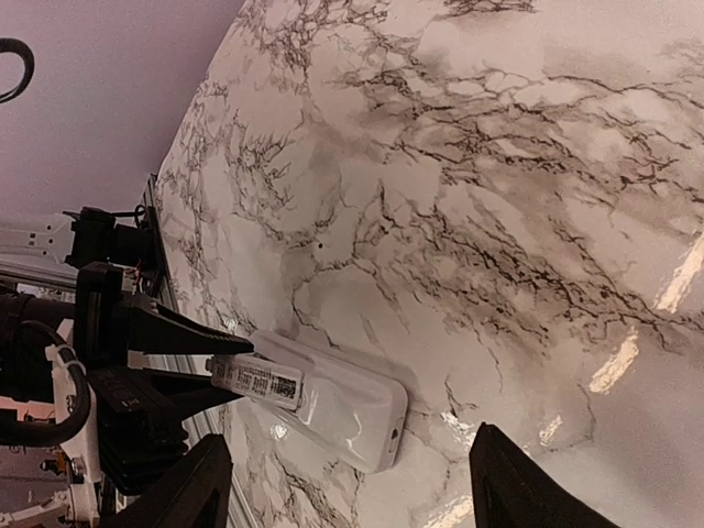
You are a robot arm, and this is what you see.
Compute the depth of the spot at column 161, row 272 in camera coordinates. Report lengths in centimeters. ~48.2 centimeters.
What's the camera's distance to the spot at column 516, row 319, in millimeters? ~142 millimeters.
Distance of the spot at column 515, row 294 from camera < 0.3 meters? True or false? True.
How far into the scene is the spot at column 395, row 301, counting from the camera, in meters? ~0.191 meters.
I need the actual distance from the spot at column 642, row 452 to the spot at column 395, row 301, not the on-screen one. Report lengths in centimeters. ~13.4 centimeters.
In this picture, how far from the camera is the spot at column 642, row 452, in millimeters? ~93 millimeters.
